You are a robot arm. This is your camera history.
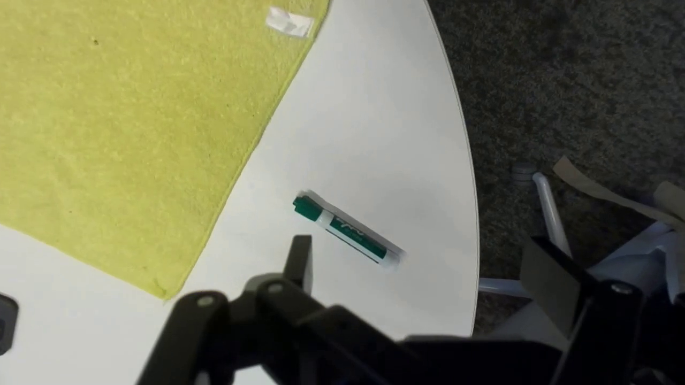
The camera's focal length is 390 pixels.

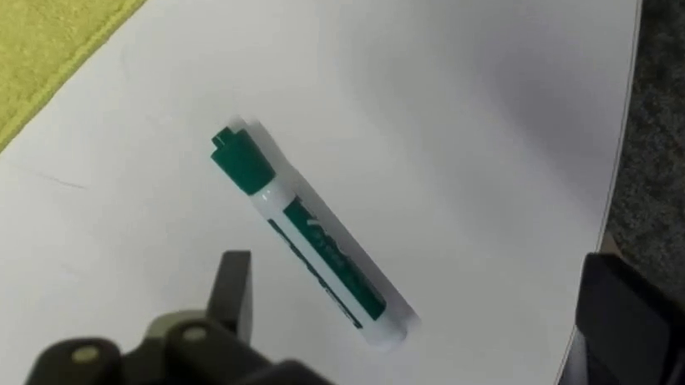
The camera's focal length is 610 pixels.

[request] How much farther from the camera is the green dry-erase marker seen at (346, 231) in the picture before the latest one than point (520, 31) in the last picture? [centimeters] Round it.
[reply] 13 cm
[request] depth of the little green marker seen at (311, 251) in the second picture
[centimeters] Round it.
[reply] 26 cm
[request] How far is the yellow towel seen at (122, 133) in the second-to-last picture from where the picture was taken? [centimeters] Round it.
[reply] 37 cm
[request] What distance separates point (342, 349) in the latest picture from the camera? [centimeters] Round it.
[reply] 29 cm
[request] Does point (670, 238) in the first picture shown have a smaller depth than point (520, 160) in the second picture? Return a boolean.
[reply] false
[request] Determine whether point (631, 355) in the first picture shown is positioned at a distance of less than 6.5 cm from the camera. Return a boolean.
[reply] false
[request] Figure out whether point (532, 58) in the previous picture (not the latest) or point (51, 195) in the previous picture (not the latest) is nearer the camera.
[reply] point (51, 195) in the previous picture (not the latest)
